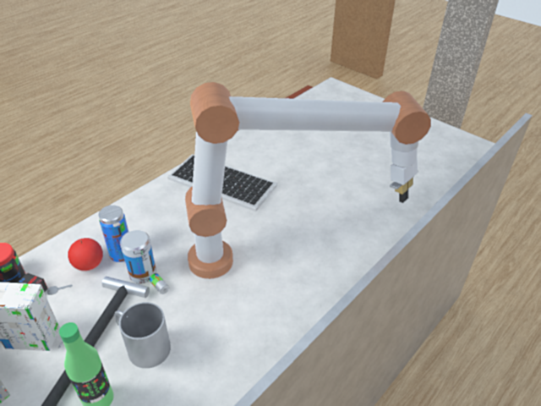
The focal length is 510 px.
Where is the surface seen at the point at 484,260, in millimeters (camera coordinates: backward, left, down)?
(-2298, -969, 258)

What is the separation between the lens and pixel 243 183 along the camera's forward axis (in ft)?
4.864

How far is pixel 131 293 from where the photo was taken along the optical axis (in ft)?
3.865

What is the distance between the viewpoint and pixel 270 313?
3.794 feet

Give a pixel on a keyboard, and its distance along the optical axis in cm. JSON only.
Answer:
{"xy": [234, 184], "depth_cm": 147.8}

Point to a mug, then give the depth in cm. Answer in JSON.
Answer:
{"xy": [144, 326], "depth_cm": 109.4}

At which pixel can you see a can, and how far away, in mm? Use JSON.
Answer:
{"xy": [138, 255], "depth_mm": 1151}

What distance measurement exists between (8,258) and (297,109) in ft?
2.397

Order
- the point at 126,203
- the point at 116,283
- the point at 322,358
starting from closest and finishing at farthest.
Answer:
1. the point at 322,358
2. the point at 116,283
3. the point at 126,203

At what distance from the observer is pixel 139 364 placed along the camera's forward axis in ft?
3.423

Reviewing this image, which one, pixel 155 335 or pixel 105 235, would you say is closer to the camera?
pixel 155 335

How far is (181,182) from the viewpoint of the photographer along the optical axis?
1492mm

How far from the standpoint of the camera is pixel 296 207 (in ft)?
4.684

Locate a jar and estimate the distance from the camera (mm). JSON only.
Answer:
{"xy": [113, 230], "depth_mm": 1189}

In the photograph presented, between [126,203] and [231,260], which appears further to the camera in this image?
[126,203]

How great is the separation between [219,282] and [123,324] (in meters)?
0.265

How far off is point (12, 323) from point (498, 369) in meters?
1.662

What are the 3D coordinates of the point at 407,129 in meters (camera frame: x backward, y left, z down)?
(-1.107, -0.298, -0.159)

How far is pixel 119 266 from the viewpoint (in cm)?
126.0

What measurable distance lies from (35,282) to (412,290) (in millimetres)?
965

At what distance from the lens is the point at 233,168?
1.537 metres
